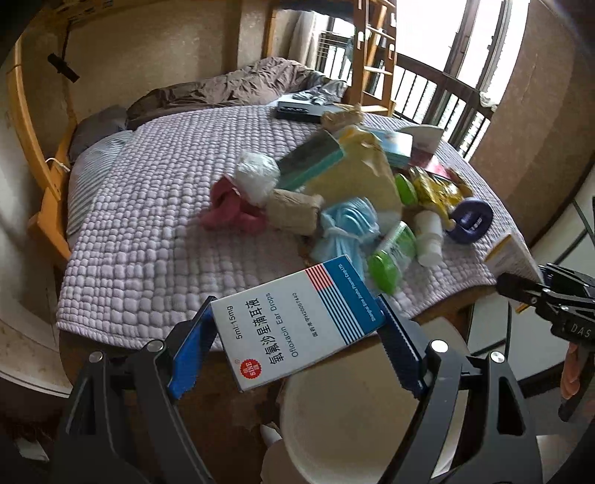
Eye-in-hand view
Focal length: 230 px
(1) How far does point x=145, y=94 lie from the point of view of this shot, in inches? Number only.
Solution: 56.3
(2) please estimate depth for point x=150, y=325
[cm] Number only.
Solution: 13.7
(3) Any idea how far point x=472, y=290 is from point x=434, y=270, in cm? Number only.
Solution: 6.2
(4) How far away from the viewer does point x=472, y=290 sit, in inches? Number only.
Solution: 7.6
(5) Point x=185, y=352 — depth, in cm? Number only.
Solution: 6.9
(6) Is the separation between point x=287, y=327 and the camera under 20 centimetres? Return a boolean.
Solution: true
